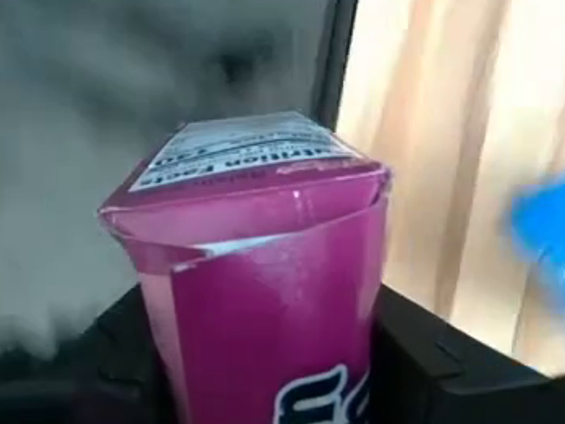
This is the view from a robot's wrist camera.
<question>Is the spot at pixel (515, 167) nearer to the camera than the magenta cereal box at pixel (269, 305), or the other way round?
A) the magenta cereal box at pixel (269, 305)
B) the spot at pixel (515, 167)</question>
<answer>A)</answer>
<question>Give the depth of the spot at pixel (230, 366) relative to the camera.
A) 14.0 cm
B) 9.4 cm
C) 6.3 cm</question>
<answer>C)</answer>
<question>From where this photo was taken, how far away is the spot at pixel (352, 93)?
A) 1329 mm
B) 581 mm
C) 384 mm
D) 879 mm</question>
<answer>C)</answer>
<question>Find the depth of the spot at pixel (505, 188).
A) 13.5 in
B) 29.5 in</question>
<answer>A)</answer>
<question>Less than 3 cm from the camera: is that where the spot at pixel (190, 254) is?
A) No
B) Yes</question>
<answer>A)</answer>
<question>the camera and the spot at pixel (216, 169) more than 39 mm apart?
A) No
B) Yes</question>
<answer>B)</answer>
